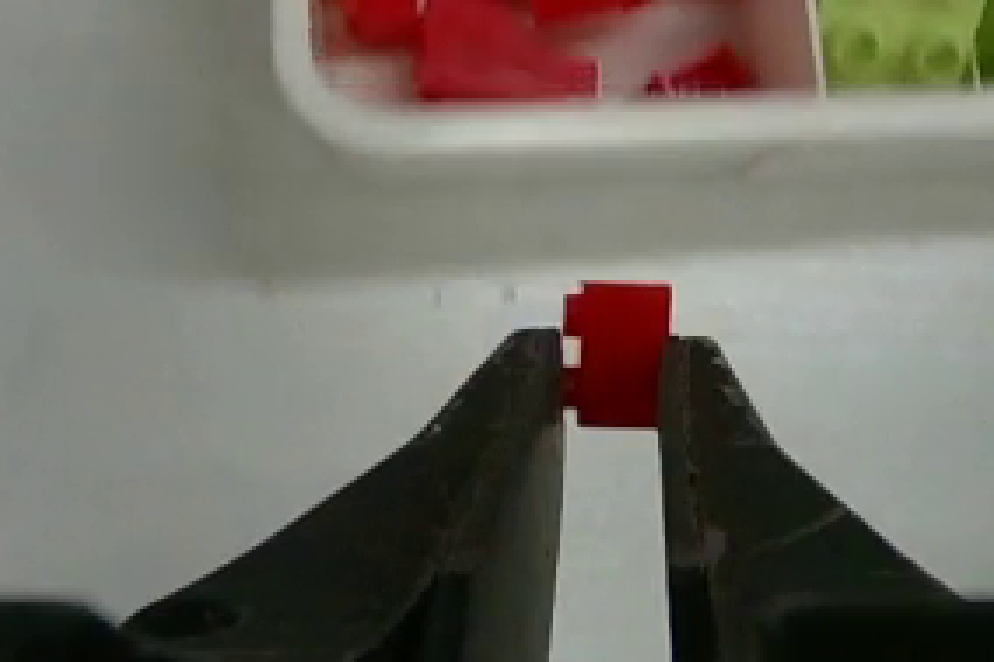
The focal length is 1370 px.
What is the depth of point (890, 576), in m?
0.084
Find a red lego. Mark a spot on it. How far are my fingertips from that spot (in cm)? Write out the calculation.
Where the fingertips would meet: pixel (634, 365), depth ≈ 14.9 cm
Red lego: pixel (621, 320), depth ≈ 14.9 cm
Forward = object depth − fingertip depth = 14.9 − 14.9 = 0.0 cm
Right of the fingertips ≈ -0.1 cm
Down from the fingertips ≈ -0.5 cm
Total distance = √(forward² + right² + down²) = √(0.0² + (-0.1)² + (-0.5)²) = 0.5 cm
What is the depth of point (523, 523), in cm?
10.4
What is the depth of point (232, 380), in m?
0.238
